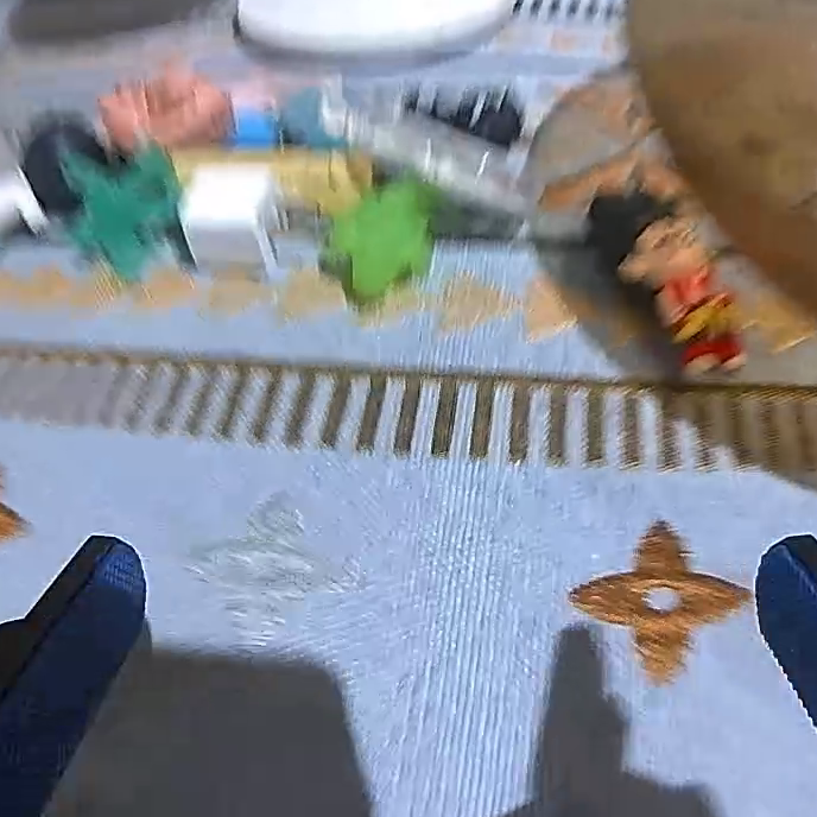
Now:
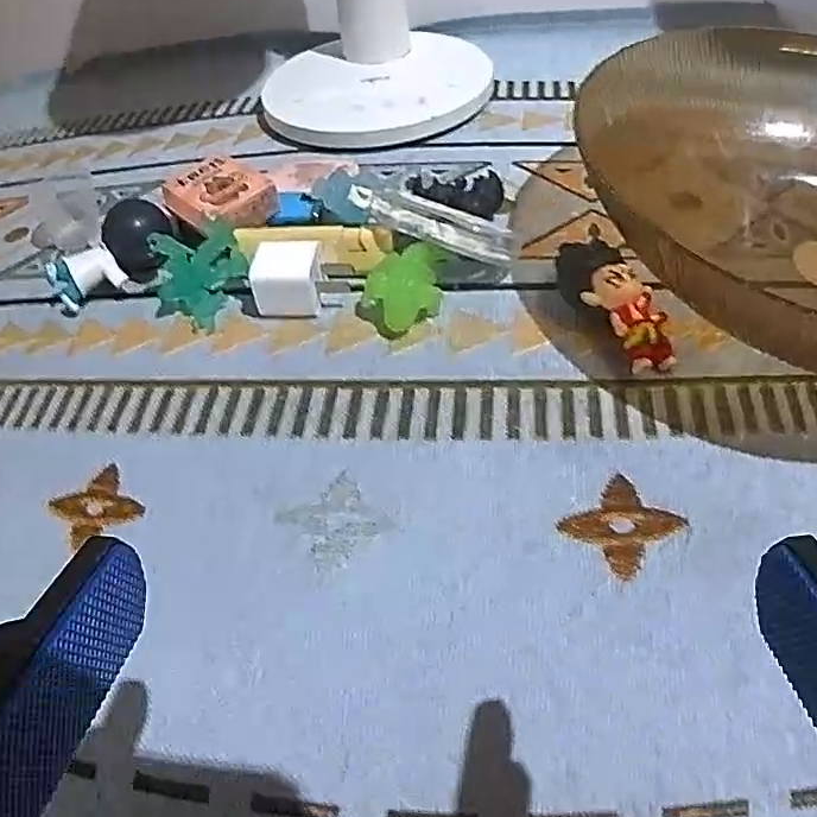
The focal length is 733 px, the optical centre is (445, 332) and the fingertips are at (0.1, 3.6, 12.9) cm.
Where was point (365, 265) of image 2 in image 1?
[335, 206]
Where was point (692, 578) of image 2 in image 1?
[757, 685]
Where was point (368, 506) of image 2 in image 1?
[308, 547]
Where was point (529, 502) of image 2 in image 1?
[533, 558]
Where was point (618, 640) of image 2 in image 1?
[644, 769]
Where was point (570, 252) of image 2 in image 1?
[606, 204]
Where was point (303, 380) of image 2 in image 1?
[240, 359]
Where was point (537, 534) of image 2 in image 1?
[542, 607]
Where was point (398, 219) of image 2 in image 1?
[381, 146]
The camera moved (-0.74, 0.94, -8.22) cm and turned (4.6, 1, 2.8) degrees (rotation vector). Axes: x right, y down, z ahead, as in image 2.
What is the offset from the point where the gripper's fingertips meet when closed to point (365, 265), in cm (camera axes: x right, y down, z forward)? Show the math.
Match in image 1: (335, 206)
Lens distortion: small
Corrected for the turn = (335, 206) rotated by (-4.6, -1, -2.8) degrees = (319, 271)
Parallax in x = 319 - 365 = -46 px
Pixels from centre = 319 - 445 = -126 px
Depth = (focal length · move right - pixels from centre · move ahead) / parallax = (733 · (-0.74) - (-126) · (-8.22)) / (-46) = (-542.42 - 1035.72) / (-46) = -1578.14 / (-46) = 34.3 cm
Right of the camera = (x - centre x) · depth / focal length = (365 - 445) · 34.3 / 733 = -3.7 cm
Down from the camera = (y - centre y) · depth / focal length = (265 - 332) · 34.3 / 733 = -3.1 cm
From the fingertips = (right, down, depth) - fingertips = (-3.7, -3.1, 34.3) - (0.1, 3.6, 12.9) = (-3.8, -6.7, 21.4) cm
Between the fingers? no
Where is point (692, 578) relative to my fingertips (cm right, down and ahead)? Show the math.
Match in image 1: (757, 685)
Lens distortion: too large to triangulate
Estimated depth ≈ 22.8 cm
Right of the camera ≈ 8.4 cm
Down from the camera ≈ 8.3 cm
From the fingertips = (right, down, depth) - fingertips = (8.4, 8.3, 22.8) - (0.1, 3.6, 12.9) = (8.3, 4.7, 9.9) cm
Between the fingers? no
